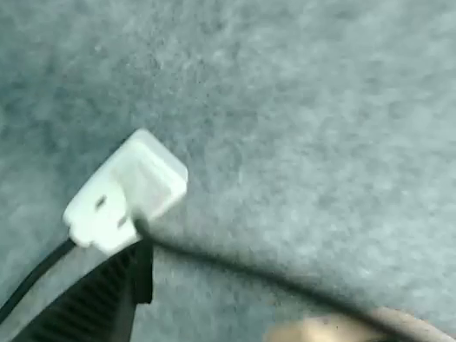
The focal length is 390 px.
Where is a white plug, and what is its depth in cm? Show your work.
Position in the image: (142, 180)
Edges: (97, 171), (145, 219)
Size in pixels = sqrt((145 - 97)^2 + (219 - 171)^2) = 68 px
True size: about 2.9 cm
Depth = focal length * true size / size in pixels = 390 * 2.9 / 68 = 16.6 cm
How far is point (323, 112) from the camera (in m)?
0.16
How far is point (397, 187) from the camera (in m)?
0.17
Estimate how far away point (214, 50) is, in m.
0.15
